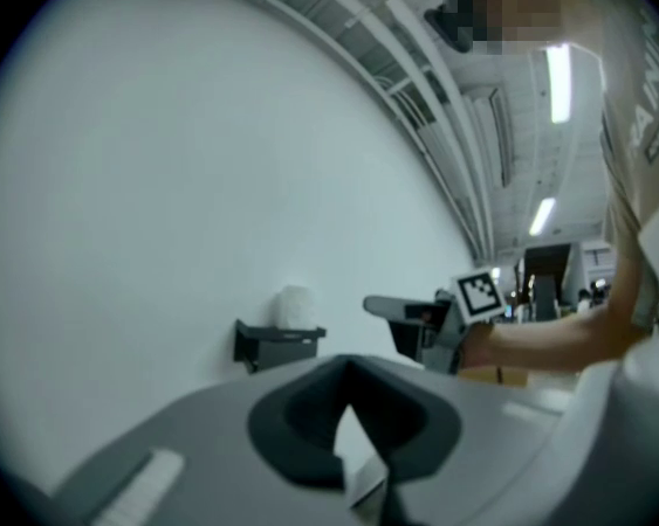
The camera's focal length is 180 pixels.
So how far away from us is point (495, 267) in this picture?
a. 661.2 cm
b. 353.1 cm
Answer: b
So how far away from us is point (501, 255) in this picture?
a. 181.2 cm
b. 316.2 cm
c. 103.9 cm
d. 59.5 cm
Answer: b
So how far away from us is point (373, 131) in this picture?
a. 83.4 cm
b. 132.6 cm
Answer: a
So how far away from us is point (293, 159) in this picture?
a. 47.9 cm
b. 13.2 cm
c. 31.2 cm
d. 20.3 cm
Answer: a
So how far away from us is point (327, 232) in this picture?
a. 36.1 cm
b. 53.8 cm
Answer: b
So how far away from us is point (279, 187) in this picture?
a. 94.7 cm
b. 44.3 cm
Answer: b
